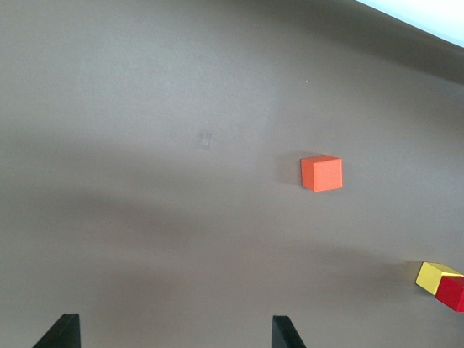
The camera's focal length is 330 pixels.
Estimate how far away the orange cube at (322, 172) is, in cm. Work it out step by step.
Physical size ≈ 6.3 cm
Edge pixels: (302, 174), (341, 172)
Apparent size = sqrt((341 - 302)^2 + (174 - 172)^2) = 39 px
Depth = focal length * physical size / apparent size = 330 * 6.3 / 39 = 53.3 cm
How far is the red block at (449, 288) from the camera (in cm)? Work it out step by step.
Physical size ≈ 5.3 cm
Edge pixels: (449, 276), (449, 306)
Apparent size = 306 - 276 = 30 px
Depth = focal length * physical size / apparent size = 330 * 5.3 / 30 = 58.3 cm
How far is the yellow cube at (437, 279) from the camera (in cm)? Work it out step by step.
Physical size ≈ 6.0 cm
Edge pixels: (430, 293), (444, 266)
Apparent size = sqrt((444 - 430)^2 + (293 - 266)^2) = 30 px
Depth = focal length * physical size / apparent size = 330 * 6.0 / 30 = 66.0 cm
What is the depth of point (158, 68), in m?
0.499
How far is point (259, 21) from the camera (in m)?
0.501
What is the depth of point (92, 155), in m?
0.517
